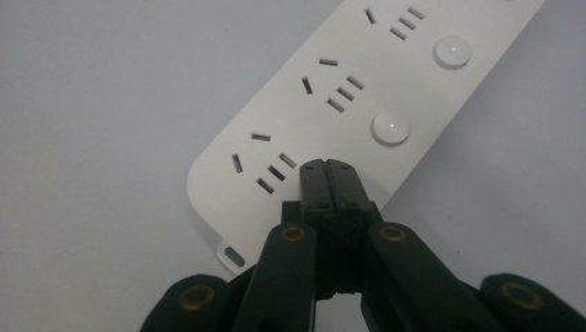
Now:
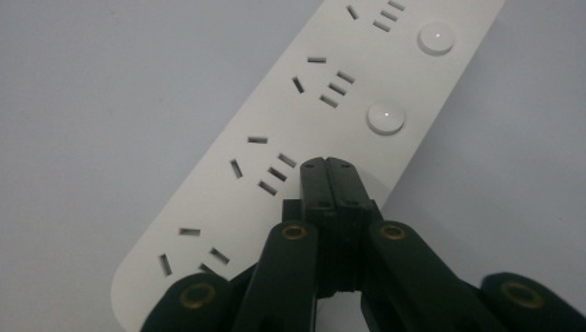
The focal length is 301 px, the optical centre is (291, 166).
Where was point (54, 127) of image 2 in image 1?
[125, 46]
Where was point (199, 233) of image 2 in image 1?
[270, 138]
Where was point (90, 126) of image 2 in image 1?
[159, 47]
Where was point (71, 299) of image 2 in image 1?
[136, 199]
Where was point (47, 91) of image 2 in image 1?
[120, 12]
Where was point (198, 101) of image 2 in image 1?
[262, 33]
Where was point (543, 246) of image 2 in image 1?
[583, 199]
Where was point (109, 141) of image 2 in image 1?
[176, 63]
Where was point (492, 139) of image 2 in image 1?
[544, 95]
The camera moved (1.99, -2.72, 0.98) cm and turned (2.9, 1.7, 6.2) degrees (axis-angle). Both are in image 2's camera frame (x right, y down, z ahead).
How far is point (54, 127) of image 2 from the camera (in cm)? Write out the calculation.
In image 1: (125, 46)
Lens distortion: small
Corrected for the turn = (125, 46) rotated by (-2.9, -1.7, -6.2) degrees = (105, 80)
Disparity in x = 105 - 54 = 51 px
Pixels from centre = 105 - 291 = -186 px
Depth = (focal length · move right - pixels from centre · move ahead) / disparity = (301 · 1.99 - (-186) · 0.98) / 51 = (598.99 - (-182.28)) / 51 = 781.27 / 51 = 15.3 cm
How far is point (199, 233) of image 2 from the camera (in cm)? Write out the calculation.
In image 1: (270, 138)
Lens distortion: small
Corrected for the turn = (270, 138) rotated by (-2.9, -1.7, -6.2) degrees = (259, 156)
Disparity in y = 156 - 233 = -77 px
Pixels from centre = 156 - 166 = -10 px
Depth = (focal length · move down - pixels from centre · move ahead) / disparity = (301 · (-2.72) - (-10) · 0.98) / (-77) = (-818.72 - (-9.8)) / (-77) = -808.92 / (-77) = 10.5 cm
